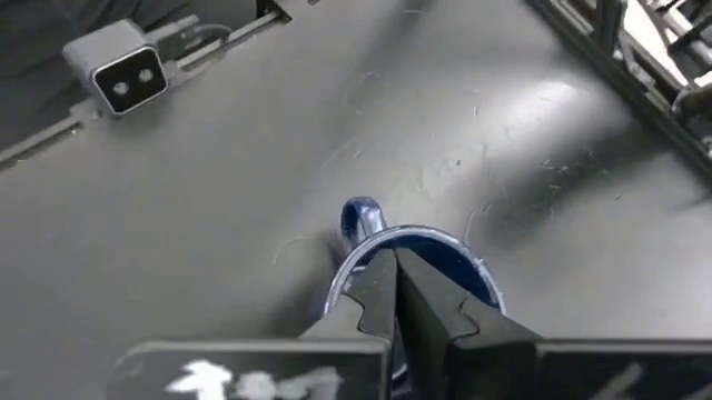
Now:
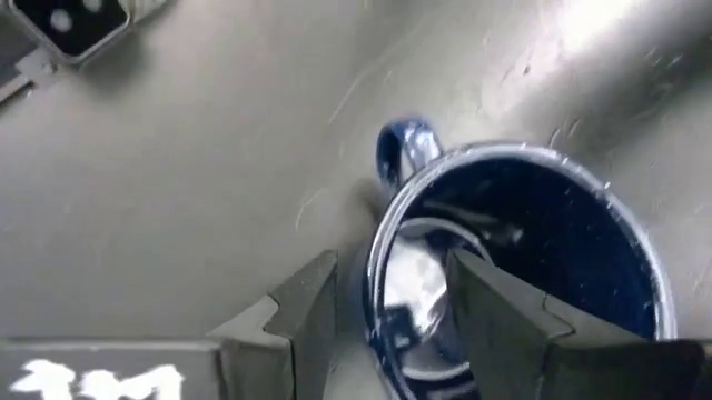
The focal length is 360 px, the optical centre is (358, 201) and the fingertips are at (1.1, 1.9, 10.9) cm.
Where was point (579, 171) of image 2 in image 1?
[466, 250]
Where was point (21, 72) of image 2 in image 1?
[73, 114]
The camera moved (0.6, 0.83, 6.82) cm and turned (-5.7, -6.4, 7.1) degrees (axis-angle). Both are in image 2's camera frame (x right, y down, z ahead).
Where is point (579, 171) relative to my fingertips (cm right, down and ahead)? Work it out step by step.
In image 1: (466, 250)
Lens distortion: small
Without the rotation = (466, 250) rotated by (5.7, 6.4, -7.1) degrees = (514, 199)
Parallax in x = 514 - 579 = -65 px
Pixels from centre = 514 - 358 = 156 px
Depth = (focal length * move right - pixels from centre * move ahead) / parallax = (360 * 0.6 - 156 * 6.82) / (-65) = (216 - 1063.92) / (-65) = -847.92 / (-65) = 13.0 cm
Right of the camera = (x - centre x) * depth / focal length = (579 - 358) * 13.0 / 360 = 8.0 cm
Down from the camera = (y - centre y) * depth / focal length = (171 - 201) * 13.0 / 360 = -1.1 cm
From the fingertips = (right, down, depth) - fingertips = (8.0, -1.1, 13.0) - (1.1, 1.9, 10.9) = (6.9, -3.0, 2.1) cm
Would the fingertips close on that exact spot? no
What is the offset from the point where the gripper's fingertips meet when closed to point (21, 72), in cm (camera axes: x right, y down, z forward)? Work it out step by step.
In image 1: (73, 114)
Lens distortion: small
Without the rotation = (73, 114) rotated by (5.7, 6.4, -7.1) degrees = (118, 116)
Parallax in x = 118 - 21 = 97 px
Pixels from centre = 118 - 358 = -240 px
Depth = (focal length * move right - pixels from centre * move ahead) / parallax = (360 * 0.6 - (-240) * 6.82) / 97 = (216 - (-1636.8)) / 97 = 1852.8 / 97 = 19.1 cm
Right of the camera ≈ -18.1 cm
Down from the camera ≈ -6.9 cm
From the fingertips = (right, down, depth) - fingertips = (-18.1, -6.9, 19.1) - (1.1, 1.9, 10.9) = (-19.2, -8.8, 8.2) cm
Would the fingertips close on that exact spot? no
